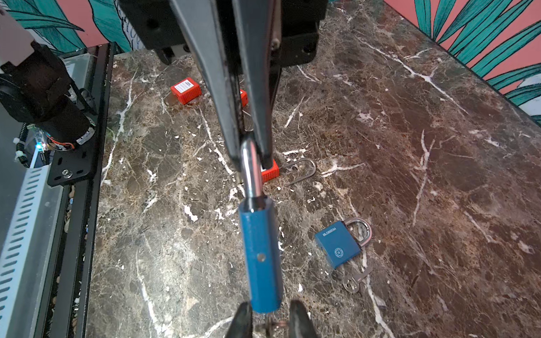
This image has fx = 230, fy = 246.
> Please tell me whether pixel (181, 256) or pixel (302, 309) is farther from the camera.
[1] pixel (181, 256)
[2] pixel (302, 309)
1
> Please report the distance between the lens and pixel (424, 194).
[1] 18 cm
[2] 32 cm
2
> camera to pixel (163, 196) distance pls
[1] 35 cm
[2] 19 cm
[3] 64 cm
1
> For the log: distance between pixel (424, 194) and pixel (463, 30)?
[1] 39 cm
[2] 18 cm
1
